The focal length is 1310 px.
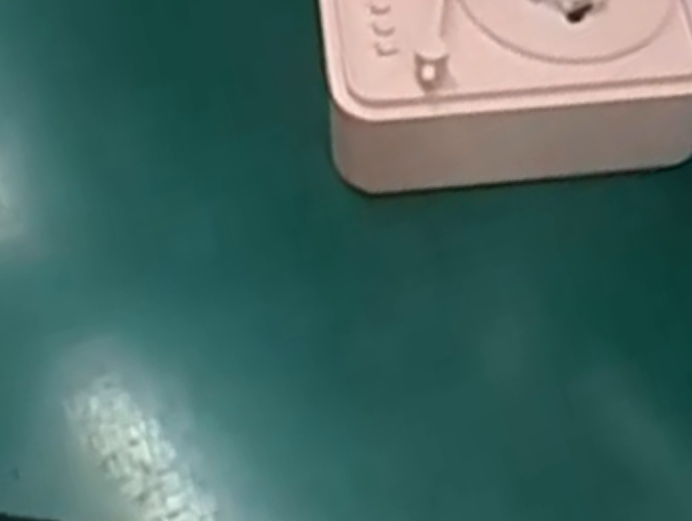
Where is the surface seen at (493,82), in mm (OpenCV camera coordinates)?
(47, -56, 409)

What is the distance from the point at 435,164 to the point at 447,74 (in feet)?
0.117

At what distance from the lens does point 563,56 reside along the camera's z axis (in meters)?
0.417

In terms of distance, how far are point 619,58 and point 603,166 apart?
0.132ft

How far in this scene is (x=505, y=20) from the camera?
0.422m

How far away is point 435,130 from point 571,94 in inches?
1.76

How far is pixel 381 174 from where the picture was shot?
1.405 feet

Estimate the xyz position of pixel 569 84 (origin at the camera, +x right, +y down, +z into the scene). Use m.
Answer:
(0.071, -0.056, 0.410)

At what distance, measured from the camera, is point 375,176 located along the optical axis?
0.430 m

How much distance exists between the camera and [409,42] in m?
0.414

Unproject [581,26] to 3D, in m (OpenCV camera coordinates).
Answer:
(0.077, -0.077, 0.422)

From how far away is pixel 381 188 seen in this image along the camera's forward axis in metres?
0.433

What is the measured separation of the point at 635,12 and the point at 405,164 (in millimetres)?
91

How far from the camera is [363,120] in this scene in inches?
16.04

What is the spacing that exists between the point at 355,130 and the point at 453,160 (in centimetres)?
3.6

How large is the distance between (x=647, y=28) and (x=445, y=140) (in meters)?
0.076

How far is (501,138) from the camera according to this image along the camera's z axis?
1.375 feet

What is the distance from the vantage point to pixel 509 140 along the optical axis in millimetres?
421
